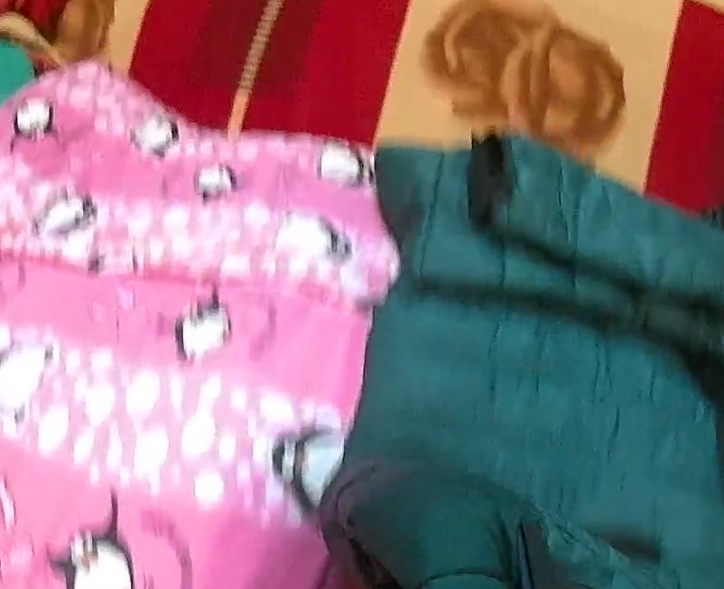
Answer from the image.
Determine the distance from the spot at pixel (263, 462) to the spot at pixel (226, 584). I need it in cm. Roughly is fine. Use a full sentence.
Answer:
The 3D distance between the spot at pixel (263, 462) and the spot at pixel (226, 584) comes to 6 cm.
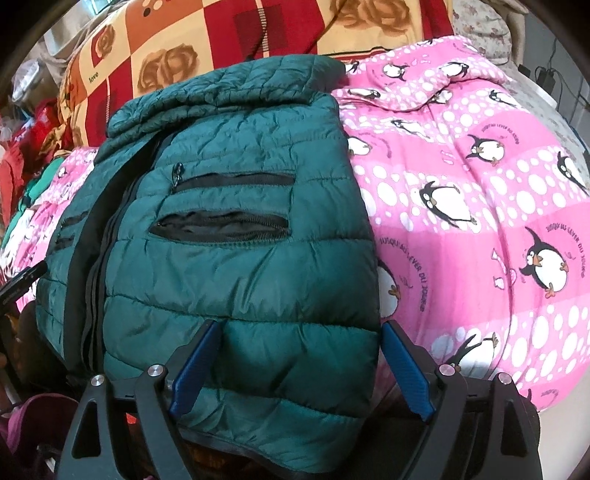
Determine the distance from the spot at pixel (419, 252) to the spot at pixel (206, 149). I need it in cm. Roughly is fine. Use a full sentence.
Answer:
The 3D distance between the spot at pixel (419, 252) and the spot at pixel (206, 149) comes to 21 cm.
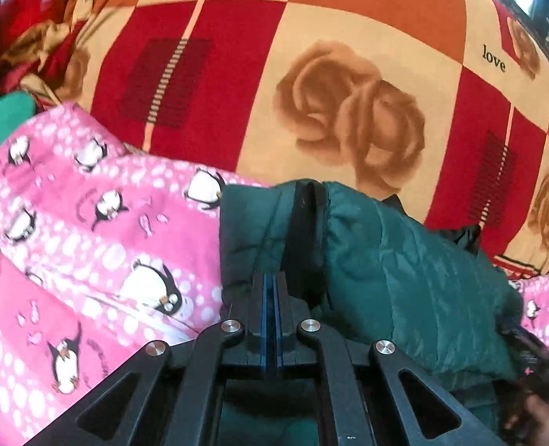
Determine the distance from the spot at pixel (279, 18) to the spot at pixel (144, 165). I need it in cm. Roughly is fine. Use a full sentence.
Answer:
The 3D distance between the spot at pixel (279, 18) and the spot at pixel (144, 165) comes to 26 cm.
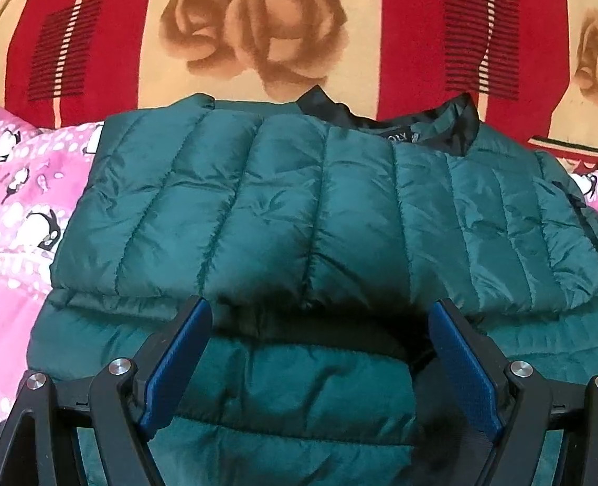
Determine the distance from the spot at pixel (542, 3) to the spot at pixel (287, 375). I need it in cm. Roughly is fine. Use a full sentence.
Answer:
The 3D distance between the spot at pixel (542, 3) and the spot at pixel (287, 375) comes to 47 cm.
